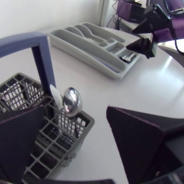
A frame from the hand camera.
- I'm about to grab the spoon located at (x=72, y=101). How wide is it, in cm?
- 2.0 cm
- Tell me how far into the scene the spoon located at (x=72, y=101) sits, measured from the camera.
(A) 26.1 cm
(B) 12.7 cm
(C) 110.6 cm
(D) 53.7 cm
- (B)
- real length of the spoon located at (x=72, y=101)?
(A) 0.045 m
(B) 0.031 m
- (B)
